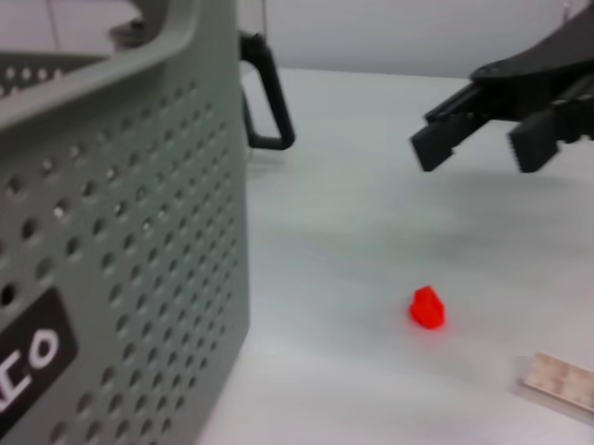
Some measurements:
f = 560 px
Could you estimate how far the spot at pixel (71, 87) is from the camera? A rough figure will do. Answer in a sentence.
The spot at pixel (71, 87) has a depth from the camera of 5 inches.
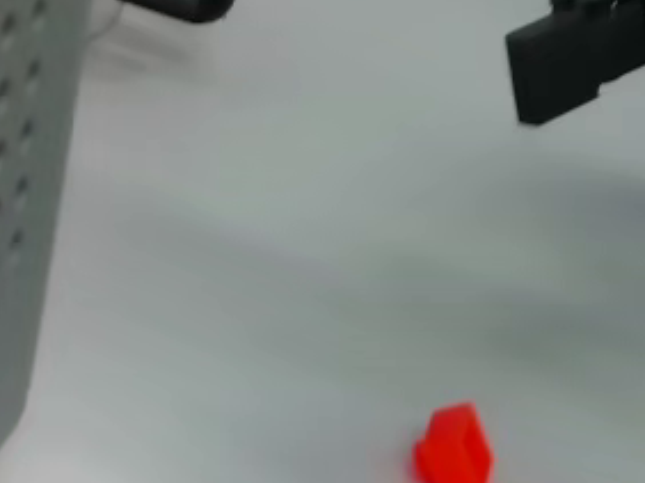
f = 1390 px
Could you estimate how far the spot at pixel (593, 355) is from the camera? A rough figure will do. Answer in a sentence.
The spot at pixel (593, 355) has a depth from the camera of 15 inches.
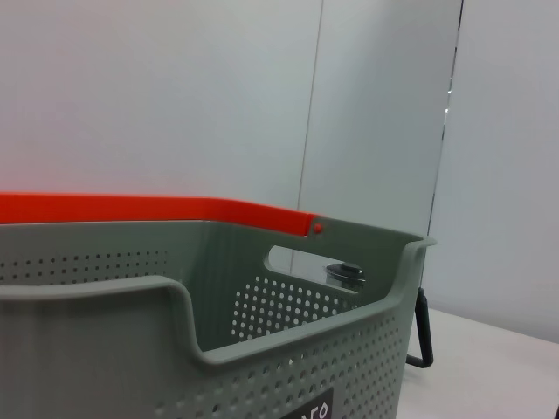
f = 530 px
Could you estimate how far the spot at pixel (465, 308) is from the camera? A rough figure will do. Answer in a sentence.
The spot at pixel (465, 308) has a depth from the camera of 39 inches.
